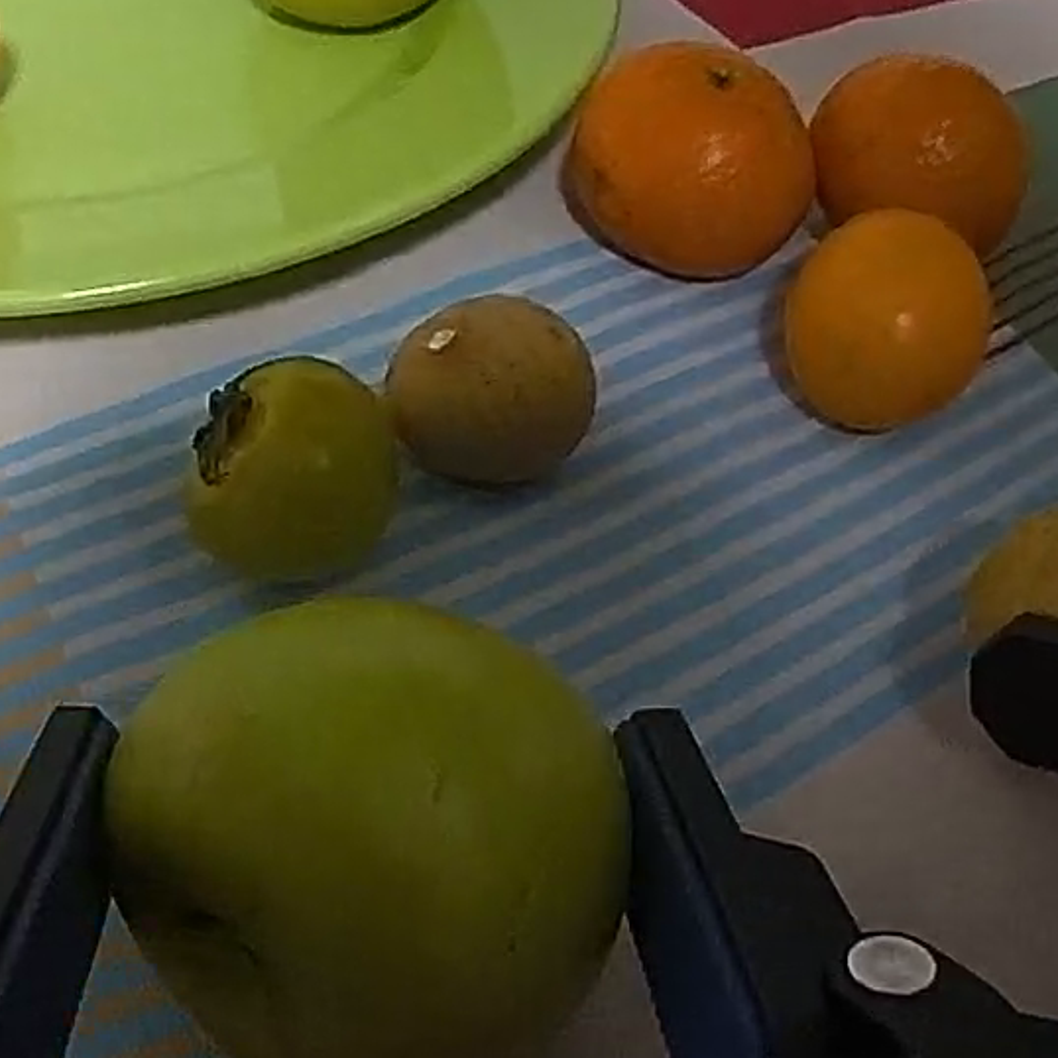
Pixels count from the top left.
The green persimmon doesn't move. Which direction in the frame, up or down, does the big green apple have to travel to reach it?
Answer:
Up.
I need the big green apple at the green plate at <85, 235>. Do I move it left or right in the picture?
Answer:
Left.
Moving the green plate at <85, 235> horizontally to reach the brown round fruit at <492, 392>: right or left?
Answer:
Right.
